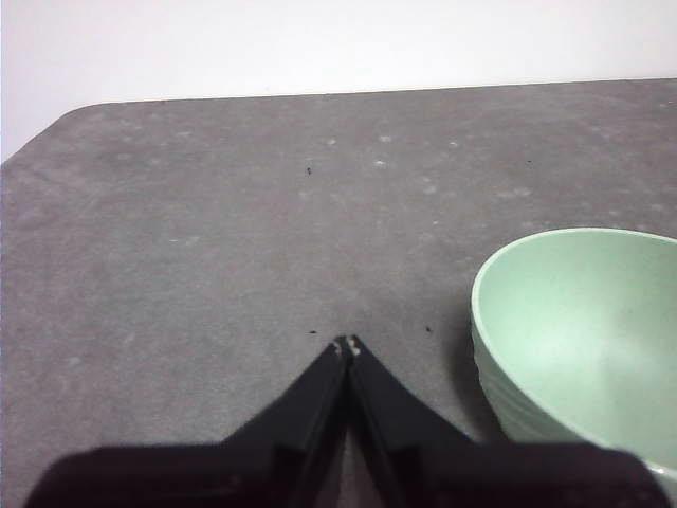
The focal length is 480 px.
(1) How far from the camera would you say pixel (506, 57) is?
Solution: 29.7 inches.
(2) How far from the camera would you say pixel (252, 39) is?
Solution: 28.0 inches.
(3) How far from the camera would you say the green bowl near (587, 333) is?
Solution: 10.7 inches.
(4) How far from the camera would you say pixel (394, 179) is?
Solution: 19.4 inches.
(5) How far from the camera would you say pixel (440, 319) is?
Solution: 12.4 inches.
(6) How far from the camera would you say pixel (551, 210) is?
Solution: 17.0 inches.
